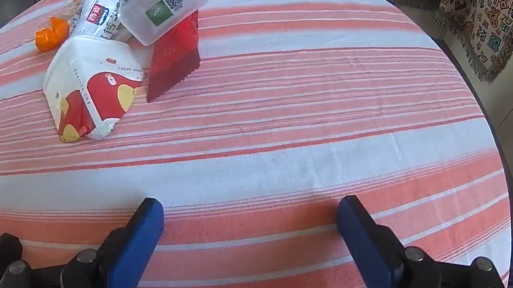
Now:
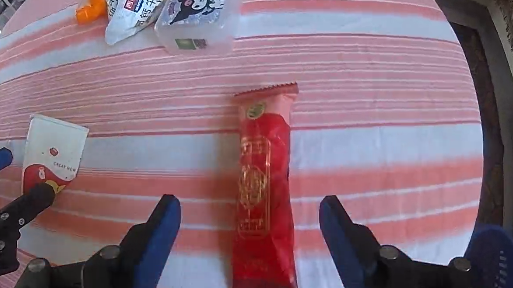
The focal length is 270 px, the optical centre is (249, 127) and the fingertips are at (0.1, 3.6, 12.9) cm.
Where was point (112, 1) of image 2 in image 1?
[75, 19]
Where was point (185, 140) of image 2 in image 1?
[164, 169]
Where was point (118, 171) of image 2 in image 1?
[82, 213]
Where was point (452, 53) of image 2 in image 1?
[442, 58]
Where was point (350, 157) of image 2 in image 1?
[369, 169]
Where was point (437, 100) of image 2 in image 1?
[441, 101]
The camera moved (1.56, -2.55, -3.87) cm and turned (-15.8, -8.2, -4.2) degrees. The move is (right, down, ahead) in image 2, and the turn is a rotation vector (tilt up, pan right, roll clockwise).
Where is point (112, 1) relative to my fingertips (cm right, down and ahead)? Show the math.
Match in image 1: (75, 19)
Lens distortion: large, but it mostly cancels out here
With the camera's turn undone = (75, 19) rotated by (15.8, 8.2, 4.2) degrees = (114, -80)
Disparity in y = -80 - 1 = -81 px
Pixels from centre = -80 - 127 = -207 px
Depth = (focal length × move down - pixels from centre × move ahead) / disparity = (270 × (-2.55) - (-207) × (-3.87)) / (-81) = (-688.5 - 801.09) / (-81) = -1489.59 / (-81) = 18.4 cm
Right of the camera ≈ -11.3 cm
Down from the camera ≈ -10.4 cm
From the fingertips = (right, down, depth) - fingertips = (-11.3, -10.4, 18.4) - (0.1, 3.6, 12.9) = (-11.4, -14.0, 5.5) cm
Between the fingers? no
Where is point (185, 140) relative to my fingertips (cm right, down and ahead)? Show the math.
Match in image 1: (164, 169)
Lens distortion: small
With the camera's turn undone = (164, 169) rotated by (15.8, 8.2, 4.2) degrees = (205, 89)
Disparity in y = 89 - 140 = -51 px
Pixels from centre = 89 - 127 = -38 px
Depth = (focal length × move down - pixels from centre × move ahead) / disparity = (270 × (-2.55) - (-38) × (-3.87)) / (-51) = (-688.5 - 147.06) / (-51) = -835.56 / (-51) = 16.4 cm
Right of the camera = (x - centre x) × depth / focal length = (185 - 249) × 16.4 / 270 = -3.9 cm
Down from the camera = (y - centre y) × depth / focal length = (140 - 127) × 16.4 / 270 = 0.8 cm
From the fingertips = (right, down, depth) - fingertips = (-3.9, 0.8, 16.4) - (0.1, 3.6, 12.9) = (-4.0, -2.8, 3.5) cm
Between the fingers? no
